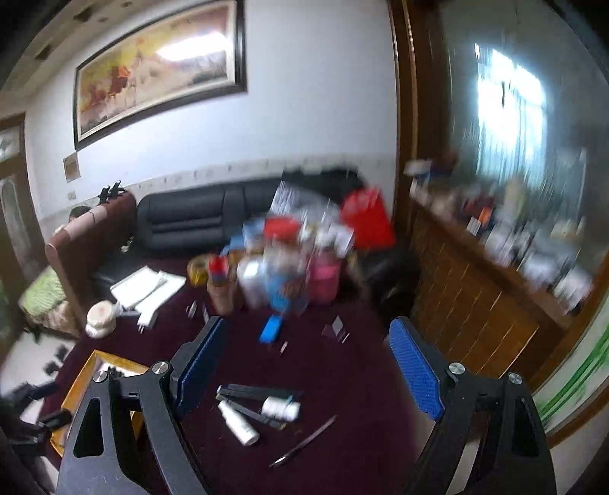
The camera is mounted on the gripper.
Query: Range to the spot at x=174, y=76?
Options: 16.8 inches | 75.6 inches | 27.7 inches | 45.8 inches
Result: 45.8 inches
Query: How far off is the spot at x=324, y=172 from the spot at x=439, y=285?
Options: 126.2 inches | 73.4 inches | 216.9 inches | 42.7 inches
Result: 42.7 inches
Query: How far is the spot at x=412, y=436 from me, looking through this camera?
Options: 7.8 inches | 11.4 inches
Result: 11.4 inches
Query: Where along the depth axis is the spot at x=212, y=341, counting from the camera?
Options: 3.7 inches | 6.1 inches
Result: 3.7 inches
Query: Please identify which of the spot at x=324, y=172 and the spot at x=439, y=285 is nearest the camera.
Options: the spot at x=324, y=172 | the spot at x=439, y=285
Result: the spot at x=439, y=285
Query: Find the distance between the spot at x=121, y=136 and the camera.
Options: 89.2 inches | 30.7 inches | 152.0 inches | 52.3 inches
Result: 52.3 inches
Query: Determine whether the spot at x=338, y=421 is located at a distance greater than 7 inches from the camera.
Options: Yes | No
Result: Yes
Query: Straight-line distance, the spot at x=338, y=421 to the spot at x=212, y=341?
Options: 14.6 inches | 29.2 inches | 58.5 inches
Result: 14.6 inches
